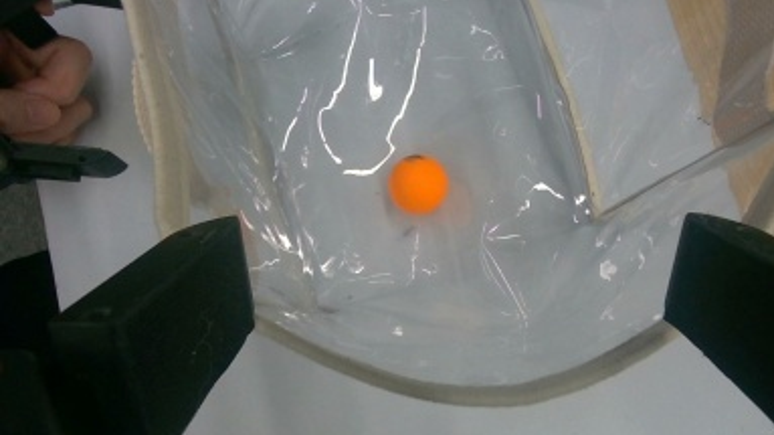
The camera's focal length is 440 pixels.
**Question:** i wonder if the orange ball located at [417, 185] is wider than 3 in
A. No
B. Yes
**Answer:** A. No

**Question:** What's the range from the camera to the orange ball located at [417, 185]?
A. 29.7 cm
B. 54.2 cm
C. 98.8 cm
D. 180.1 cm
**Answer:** A. 29.7 cm

